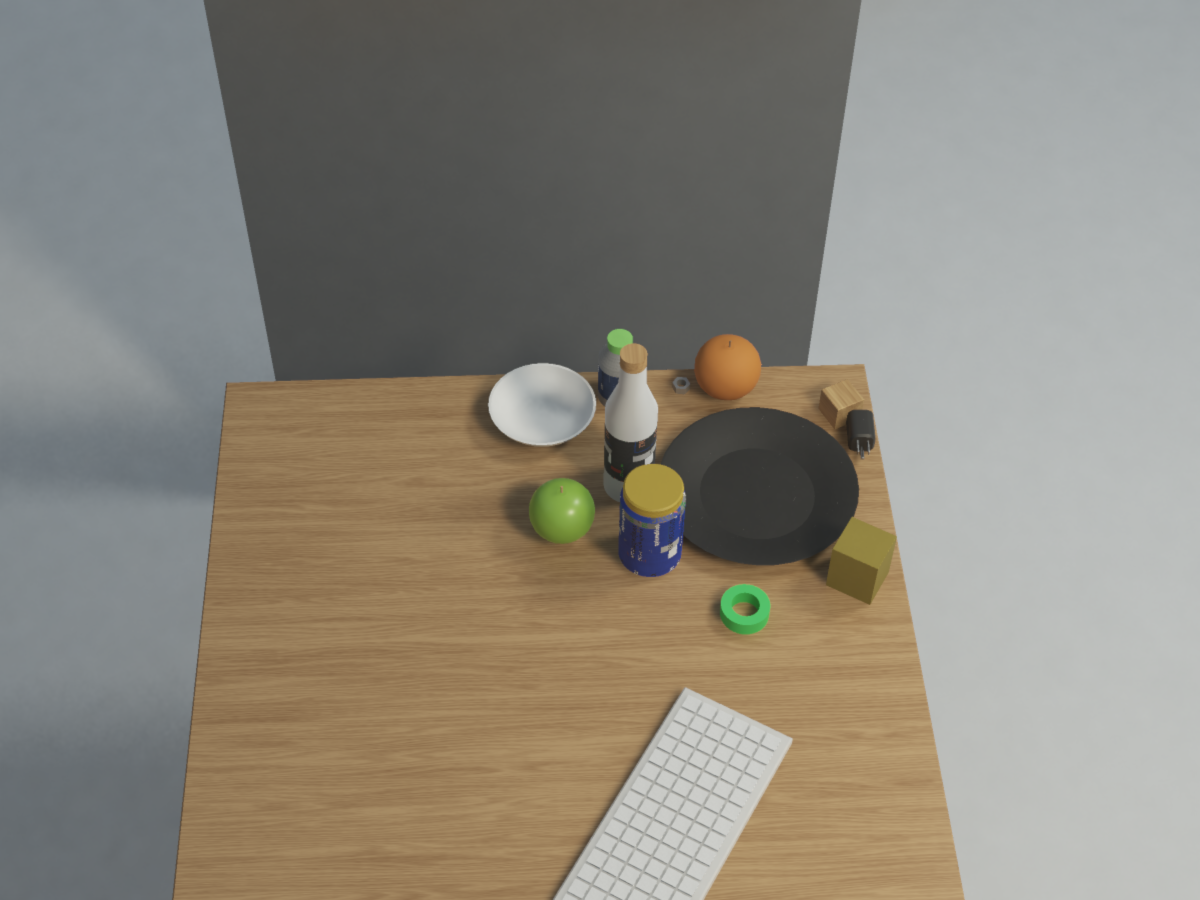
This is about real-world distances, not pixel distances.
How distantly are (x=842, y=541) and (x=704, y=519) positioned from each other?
0.179m

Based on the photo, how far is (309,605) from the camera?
2.075 m

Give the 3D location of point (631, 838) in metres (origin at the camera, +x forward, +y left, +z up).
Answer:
(1.879, -0.032, -0.397)

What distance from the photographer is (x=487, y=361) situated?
9.212ft

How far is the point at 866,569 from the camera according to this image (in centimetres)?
204.1

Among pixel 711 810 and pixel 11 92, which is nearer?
pixel 711 810

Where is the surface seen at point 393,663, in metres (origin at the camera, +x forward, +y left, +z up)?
(2.028, 0.228, -0.236)

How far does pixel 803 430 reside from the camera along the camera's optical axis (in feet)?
7.294

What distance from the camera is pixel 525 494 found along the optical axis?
2179 millimetres

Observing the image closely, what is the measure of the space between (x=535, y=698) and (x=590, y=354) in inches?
35.76

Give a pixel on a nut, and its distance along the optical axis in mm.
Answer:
(681, 382), 2287 mm

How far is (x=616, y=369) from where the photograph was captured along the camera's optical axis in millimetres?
2206

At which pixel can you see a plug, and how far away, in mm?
(860,431), 2204 mm

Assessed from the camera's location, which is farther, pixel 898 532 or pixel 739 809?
pixel 898 532

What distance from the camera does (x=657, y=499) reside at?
79.35 inches

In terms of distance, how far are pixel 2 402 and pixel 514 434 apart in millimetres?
1360

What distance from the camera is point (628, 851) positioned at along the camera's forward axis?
1.870 m

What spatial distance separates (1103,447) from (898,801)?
4.626ft
